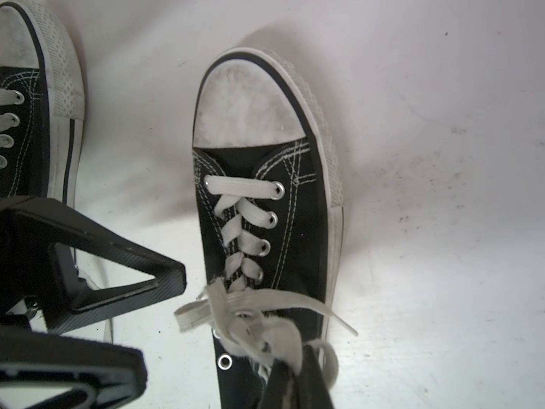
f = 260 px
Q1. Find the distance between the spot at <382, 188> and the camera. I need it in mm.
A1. 148 millimetres

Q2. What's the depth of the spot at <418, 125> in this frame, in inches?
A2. 5.5 inches

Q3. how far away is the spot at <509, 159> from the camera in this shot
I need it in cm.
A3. 12.4 centimetres

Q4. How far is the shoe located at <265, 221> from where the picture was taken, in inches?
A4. 5.7 inches

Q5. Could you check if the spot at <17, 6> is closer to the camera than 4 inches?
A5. no

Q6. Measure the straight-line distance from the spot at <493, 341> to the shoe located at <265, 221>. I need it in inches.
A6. 5.3 inches

